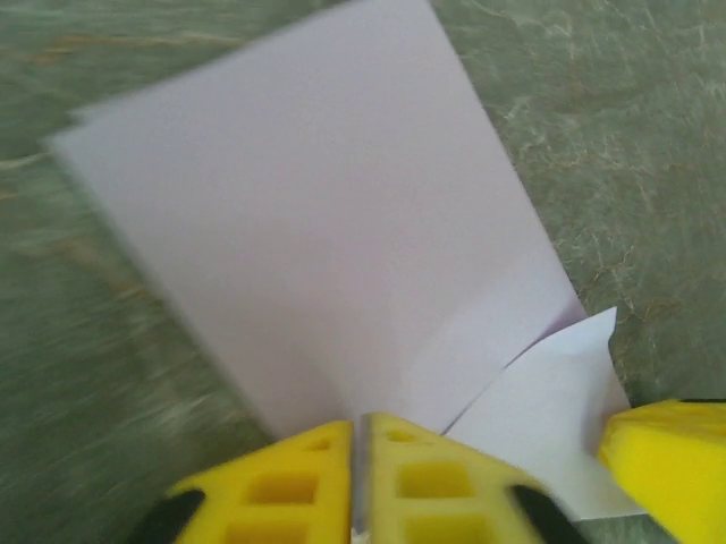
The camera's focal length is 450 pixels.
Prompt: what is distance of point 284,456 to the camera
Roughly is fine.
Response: About 7 centimeters

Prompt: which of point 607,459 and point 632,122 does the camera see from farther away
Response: Point 632,122

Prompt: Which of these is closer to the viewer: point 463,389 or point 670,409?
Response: Point 463,389

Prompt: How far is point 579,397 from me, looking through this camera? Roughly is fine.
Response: About 14 centimeters

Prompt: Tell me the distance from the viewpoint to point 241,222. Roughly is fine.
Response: About 9 centimeters

